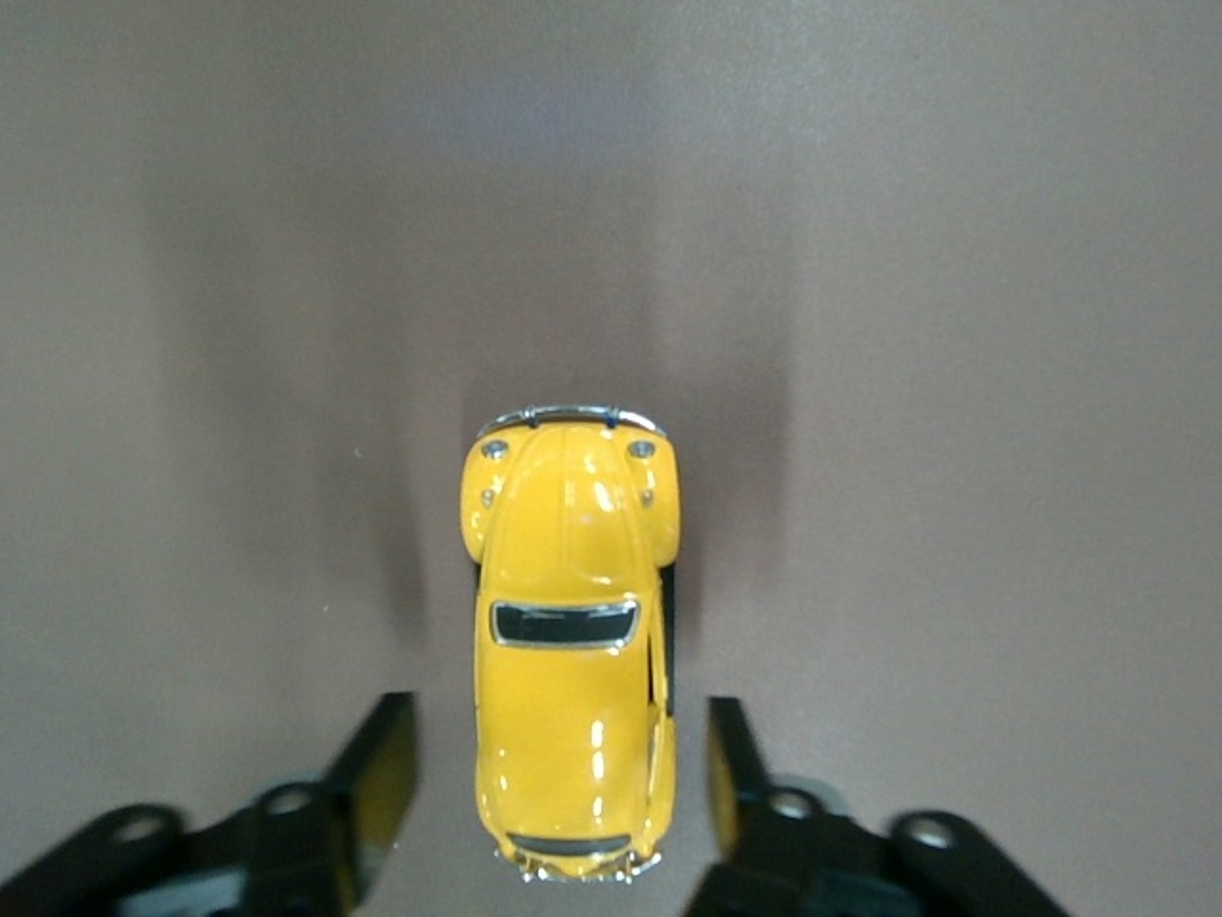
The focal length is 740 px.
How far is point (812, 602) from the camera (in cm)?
17.5
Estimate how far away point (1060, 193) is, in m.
0.158
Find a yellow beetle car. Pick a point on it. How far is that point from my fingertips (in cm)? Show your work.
Where the fingertips would meet: at (567, 730), depth ≈ 16.4 cm
Yellow beetle car: at (569, 488), depth ≈ 14.9 cm
Ahead = object depth - fingertip depth = 14.9 - 16.4 = -1.5 cm
Right of the fingertips ≈ 0.2 cm
Down from the fingertips ≈ -5.4 cm
Total distance = √(ahead² + right² + down²) = √((-1.5)² + 0.2² + (-5.4)²) = 5.6 cm
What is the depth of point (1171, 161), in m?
0.156
